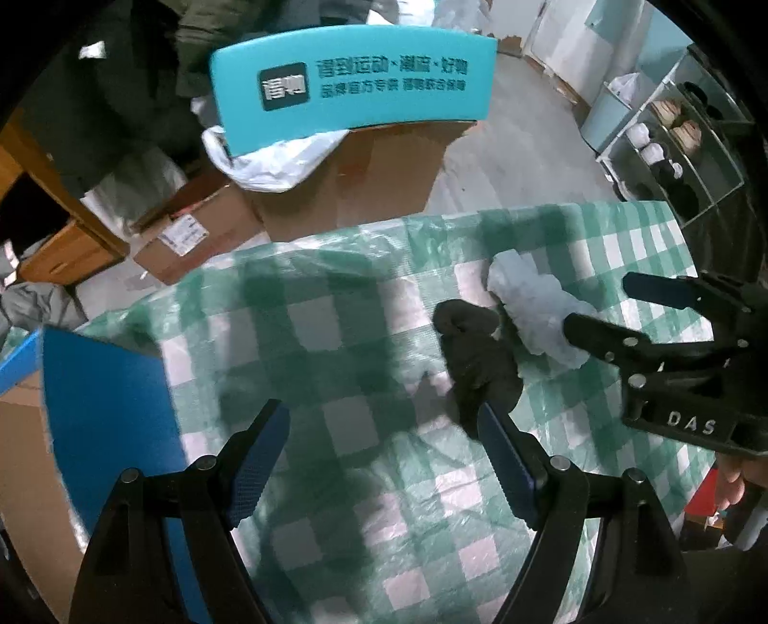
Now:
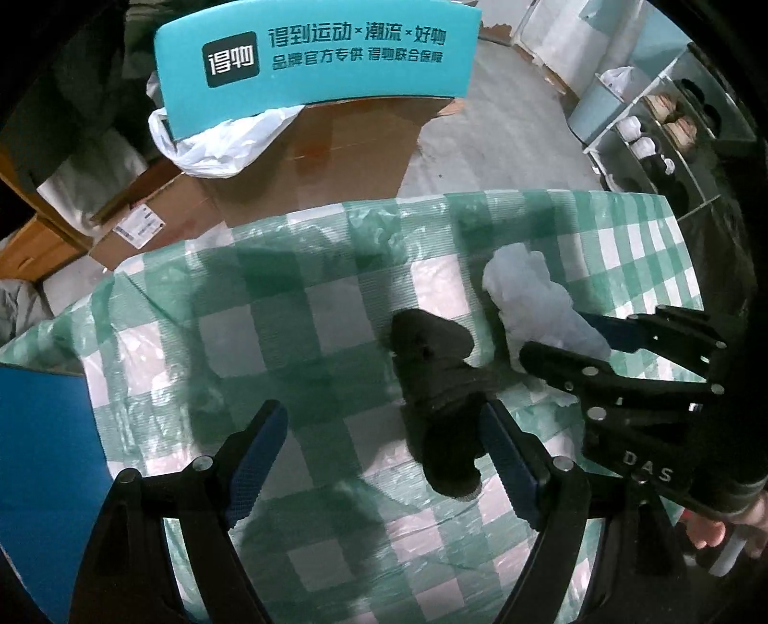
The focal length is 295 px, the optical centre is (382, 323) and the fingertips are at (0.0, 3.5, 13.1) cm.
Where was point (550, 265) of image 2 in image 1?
[557, 266]
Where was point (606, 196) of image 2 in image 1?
[609, 206]
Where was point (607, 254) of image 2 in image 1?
[611, 256]
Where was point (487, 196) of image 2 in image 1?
[510, 211]
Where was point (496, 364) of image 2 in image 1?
[513, 346]
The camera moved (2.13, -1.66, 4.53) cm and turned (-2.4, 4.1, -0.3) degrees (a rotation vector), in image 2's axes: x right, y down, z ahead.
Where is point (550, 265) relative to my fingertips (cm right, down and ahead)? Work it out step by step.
Same point in image 1: (557, 266)
Lens distortion: too large to triangulate
Depth: about 18.2 cm
Right of the camera: about 12.0 cm
Down from the camera: about -4.2 cm
Offset = (right, down, depth) - fingertips = (12.0, -4.2, 18.2) - (0.0, 3.5, 13.1) = (12.0, -7.7, 5.1) cm
Is that point where the fingertips would close? no
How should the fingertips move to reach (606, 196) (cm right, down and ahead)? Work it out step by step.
Same point in image 1: (609, 206)
Lens distortion: too large to triangulate
Depth: about 19.4 cm
Right of the camera: about 20.7 cm
Down from the camera: about -11.8 cm
Offset = (right, down, depth) - fingertips = (20.7, -11.8, 19.4) - (0.0, 3.5, 13.1) = (20.7, -15.3, 6.3) cm
Is that point where the fingertips would close? no
